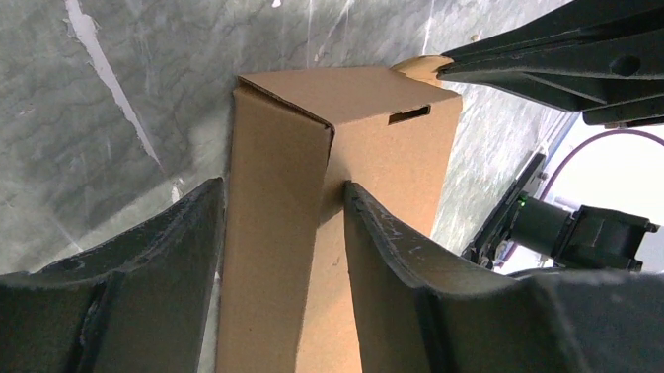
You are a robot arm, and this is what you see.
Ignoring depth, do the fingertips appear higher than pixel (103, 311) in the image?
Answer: yes
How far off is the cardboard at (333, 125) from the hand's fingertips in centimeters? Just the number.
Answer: 3.2
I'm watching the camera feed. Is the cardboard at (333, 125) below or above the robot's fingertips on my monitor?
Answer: above
